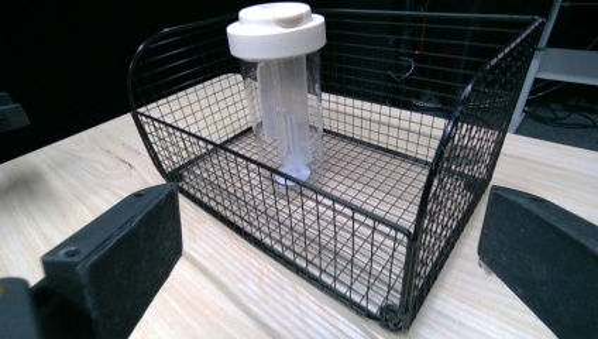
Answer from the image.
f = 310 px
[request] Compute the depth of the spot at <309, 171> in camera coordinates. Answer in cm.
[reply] 32.2 cm
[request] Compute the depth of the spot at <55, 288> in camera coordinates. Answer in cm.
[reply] 5.5 cm
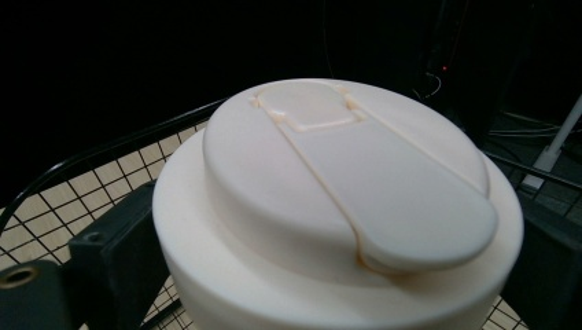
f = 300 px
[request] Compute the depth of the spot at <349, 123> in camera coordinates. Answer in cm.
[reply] 7.8 cm
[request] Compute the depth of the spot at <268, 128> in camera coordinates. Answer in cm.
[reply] 7.4 cm
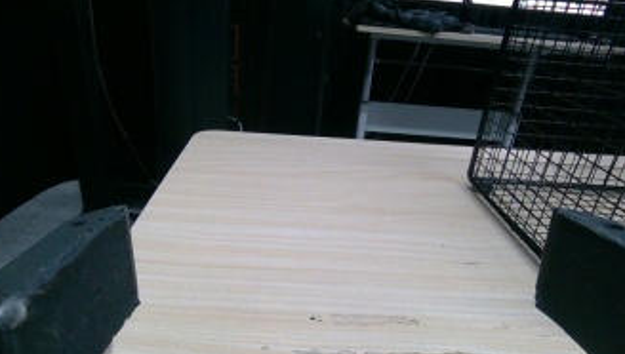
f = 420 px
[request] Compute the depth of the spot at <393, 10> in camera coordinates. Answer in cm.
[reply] 148.8 cm
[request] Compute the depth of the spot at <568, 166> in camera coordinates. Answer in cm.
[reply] 47.1 cm
